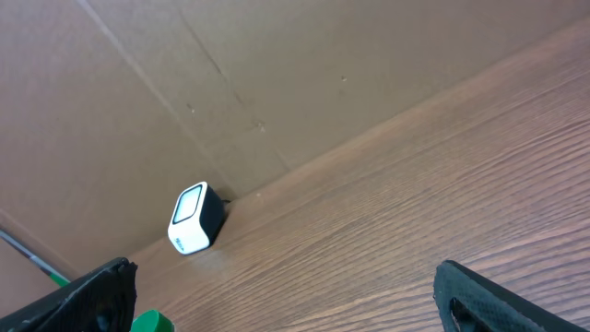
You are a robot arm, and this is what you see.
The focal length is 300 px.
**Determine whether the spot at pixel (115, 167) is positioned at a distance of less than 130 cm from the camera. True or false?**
True

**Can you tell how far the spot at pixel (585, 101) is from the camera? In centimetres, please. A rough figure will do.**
34 cm

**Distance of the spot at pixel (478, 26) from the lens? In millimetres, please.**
507 mm

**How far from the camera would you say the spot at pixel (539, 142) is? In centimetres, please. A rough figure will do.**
33 cm

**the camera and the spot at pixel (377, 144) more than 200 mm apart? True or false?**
True

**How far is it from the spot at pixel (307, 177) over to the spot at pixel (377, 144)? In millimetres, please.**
148 mm

